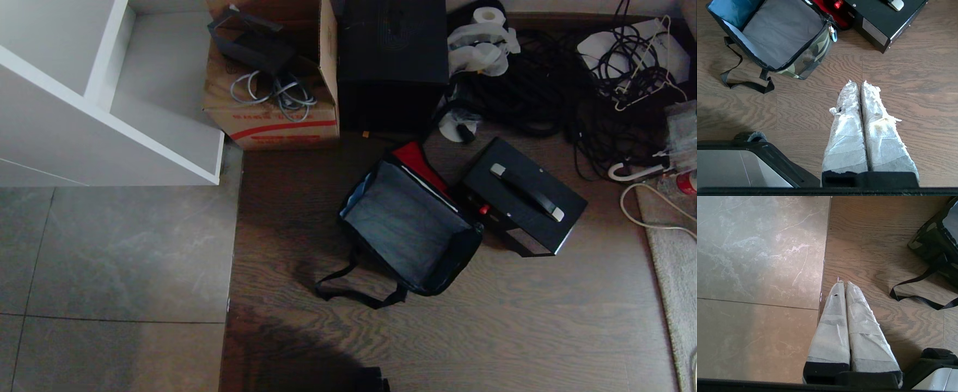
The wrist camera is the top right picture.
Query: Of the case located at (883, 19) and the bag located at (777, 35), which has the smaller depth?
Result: the case
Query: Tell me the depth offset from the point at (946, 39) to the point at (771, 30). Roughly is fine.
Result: 4 inches
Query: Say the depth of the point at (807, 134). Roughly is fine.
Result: 24 inches
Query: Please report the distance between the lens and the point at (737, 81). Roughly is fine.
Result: 26 inches
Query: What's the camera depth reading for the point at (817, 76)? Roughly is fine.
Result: 24 inches
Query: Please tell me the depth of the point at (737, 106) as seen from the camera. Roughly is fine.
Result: 25 inches
